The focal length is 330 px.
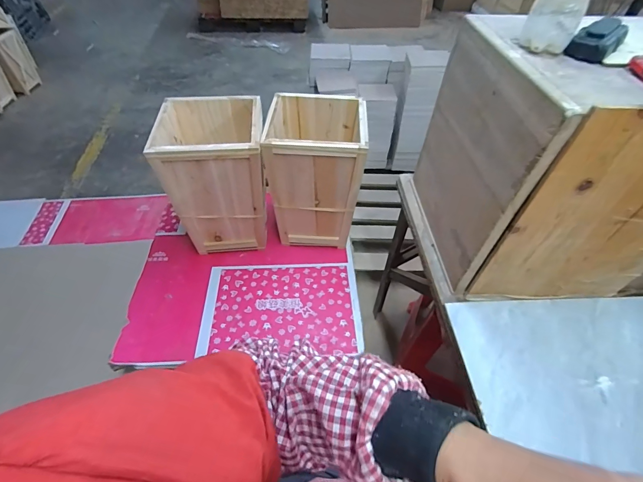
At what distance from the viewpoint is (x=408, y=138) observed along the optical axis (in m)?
1.698

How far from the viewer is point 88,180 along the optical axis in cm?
198.5

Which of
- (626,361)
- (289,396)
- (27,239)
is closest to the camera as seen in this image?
(289,396)

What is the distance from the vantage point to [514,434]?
0.465 m

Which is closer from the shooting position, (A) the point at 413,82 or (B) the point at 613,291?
(B) the point at 613,291

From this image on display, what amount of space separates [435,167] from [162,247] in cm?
82.6

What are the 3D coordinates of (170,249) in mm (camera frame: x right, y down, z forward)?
(-470, 25, 1031)

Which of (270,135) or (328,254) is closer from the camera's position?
(270,135)

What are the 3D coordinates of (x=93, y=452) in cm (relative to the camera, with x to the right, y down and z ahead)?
(-8.4, 7.8, 12.2)

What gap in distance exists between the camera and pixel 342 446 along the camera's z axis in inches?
9.39

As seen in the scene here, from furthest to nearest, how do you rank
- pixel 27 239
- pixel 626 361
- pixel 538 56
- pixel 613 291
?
1. pixel 27 239
2. pixel 613 291
3. pixel 626 361
4. pixel 538 56

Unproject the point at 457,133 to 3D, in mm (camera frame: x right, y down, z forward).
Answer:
(245, -194, 598)

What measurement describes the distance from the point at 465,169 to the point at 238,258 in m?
0.692

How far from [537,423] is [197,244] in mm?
878

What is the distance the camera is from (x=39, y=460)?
0.363ft

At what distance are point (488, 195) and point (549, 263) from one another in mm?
166

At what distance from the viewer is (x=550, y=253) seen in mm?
523

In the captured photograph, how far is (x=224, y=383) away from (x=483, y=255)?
0.459 metres

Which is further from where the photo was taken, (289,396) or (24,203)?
(24,203)

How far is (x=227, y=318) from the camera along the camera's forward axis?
34.49 inches

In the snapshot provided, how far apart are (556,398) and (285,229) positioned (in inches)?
28.37

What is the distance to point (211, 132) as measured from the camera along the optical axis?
0.925 meters

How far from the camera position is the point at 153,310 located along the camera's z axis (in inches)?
34.73
